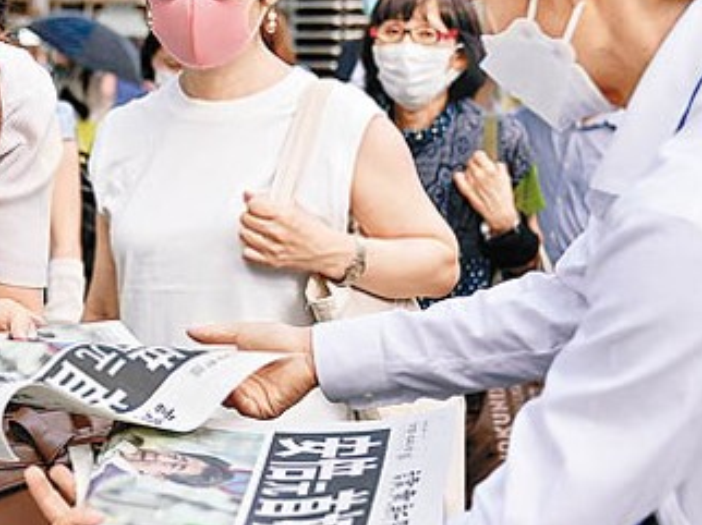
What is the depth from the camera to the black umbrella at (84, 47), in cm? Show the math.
Edge pixels: (29, 23), (141, 79)
True span across the line of sight ≈ 37.4 cm
Apparent span = sqrt((141 - 29)^2 + (79 - 23)^2) = 125 px
Focal length ≈ 1340 px
Depth = focal length * true span / apparent span = 1340 * 37.4 / 125 = 400.9 cm
